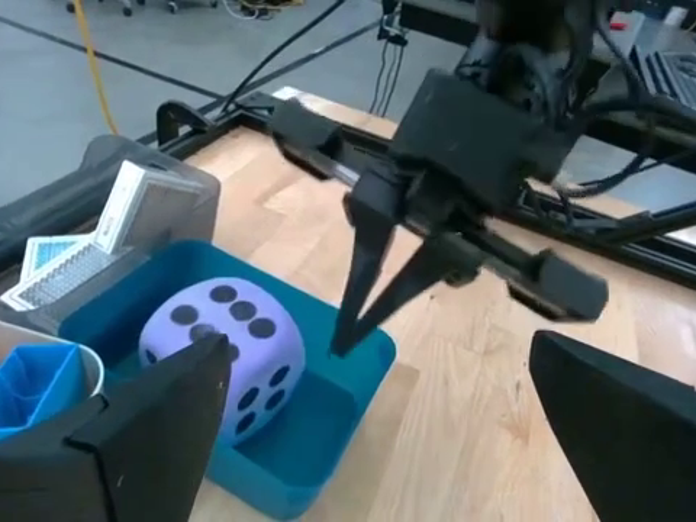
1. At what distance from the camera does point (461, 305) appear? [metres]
Looks like 0.459 metres.
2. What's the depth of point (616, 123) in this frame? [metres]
About 0.805 metres from the camera.
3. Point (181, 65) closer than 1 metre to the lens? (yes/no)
no
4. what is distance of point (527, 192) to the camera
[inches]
It's 24.0 inches away.
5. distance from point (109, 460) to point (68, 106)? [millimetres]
About 2795 millimetres, straight-line.
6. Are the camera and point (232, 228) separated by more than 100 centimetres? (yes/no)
no
